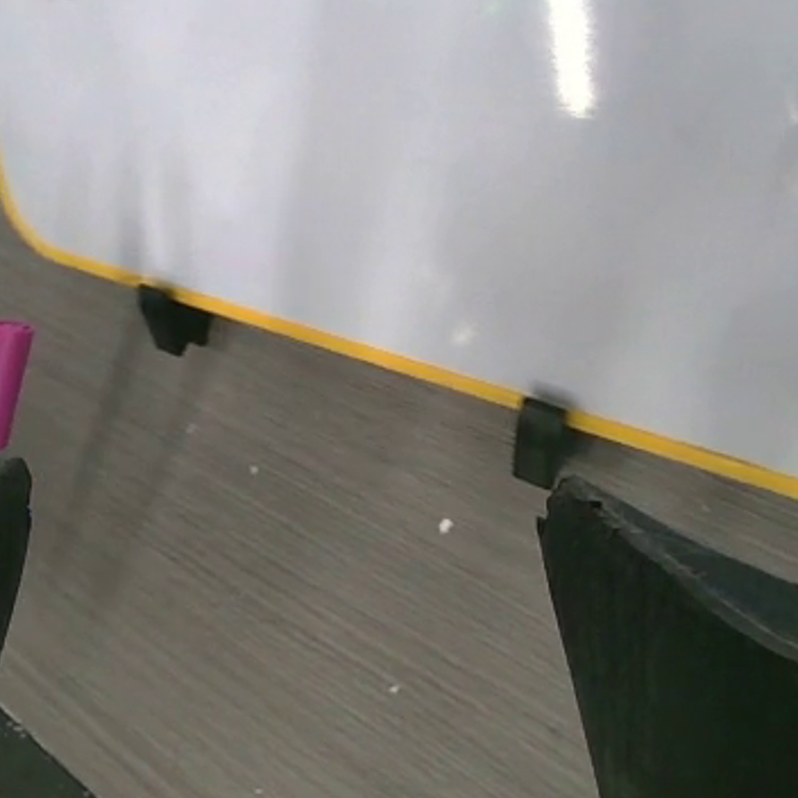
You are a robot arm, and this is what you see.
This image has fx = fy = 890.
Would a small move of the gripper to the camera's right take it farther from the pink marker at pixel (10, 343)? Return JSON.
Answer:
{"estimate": "yes"}
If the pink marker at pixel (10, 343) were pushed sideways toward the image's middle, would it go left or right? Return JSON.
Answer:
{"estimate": "right"}
